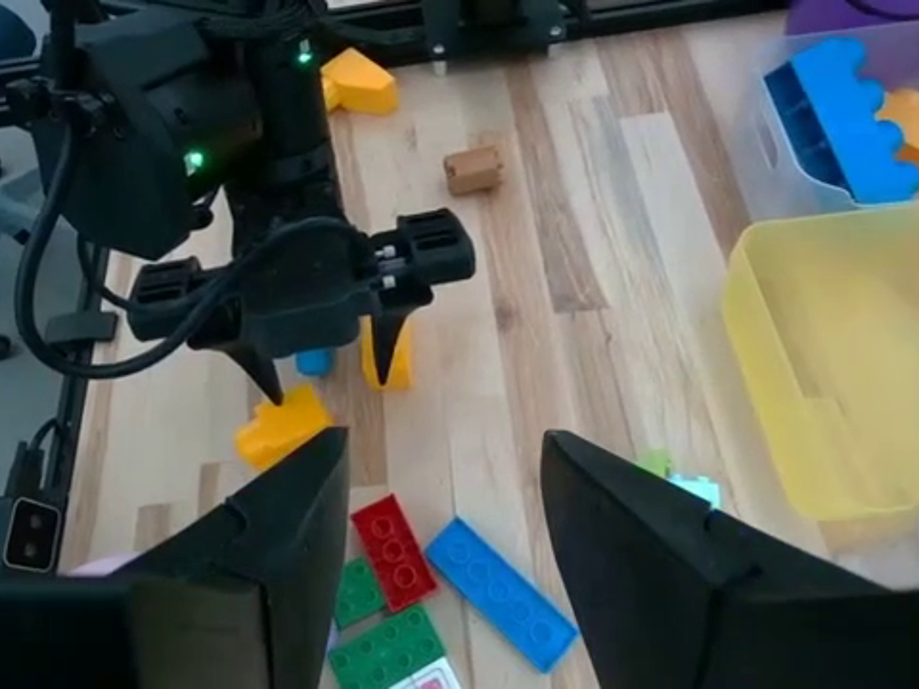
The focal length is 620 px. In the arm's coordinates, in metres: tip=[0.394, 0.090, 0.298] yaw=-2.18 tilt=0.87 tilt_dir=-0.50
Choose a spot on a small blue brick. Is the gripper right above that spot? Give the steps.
Small blue brick: at (471, 565)
Spot straight below the gripper: (470, 617)
Error right in the image ≈ 0.002 m
Error up in the image ≈ 0.028 m
Image right, in the arm's axes = (cos(yaw), sin(yaw)) = (cos(-2.18), sin(-2.18)) = (-0.572, -0.820)
Image up, in the arm's axes = (-sin(yaw), cos(yaw)) = (0.820, -0.572)
Move = error right × image right + error up × image up = 0.002 × (-0.572, -0.820) + 0.028 × (0.820, -0.572) = (0.022, -0.018) m
New position = tip + move = (0.394, 0.090) + (0.022, -0.018) = (0.416, 0.072) m
Length of the move = √(0.022² + (-0.018)²) = 0.028 m
Lined up (within 0.02 m)? 0.028 ≥ 0.02, so no
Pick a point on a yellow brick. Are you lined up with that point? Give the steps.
Yellow brick: at (284, 427)
Spot straight below the gripper: (470, 617)
Error right in the image ≈ -0.115 m
Error up in the image ≈ 0.112 m
Image right, in the arm's axes = (cos(yaw), sin(yaw)) = (cos(-2.18), sin(-2.18)) = (-0.572, -0.820)
Image up, in the arm's axes = (-sin(yaw), cos(yaw)) = (0.820, -0.572)
Move = error right × image right + error up × image up = -0.115 × (-0.572, -0.820) + 0.112 × (0.820, -0.572) = (0.158, 0.030) m
New position = tip + move = (0.394, 0.090) + (0.158, 0.030) = (0.552, 0.120) m
Length of the move = √(0.158² + 0.030²) = 0.161 m
Lined up (within 0.02 m)? 0.161 ≥ 0.02, so no
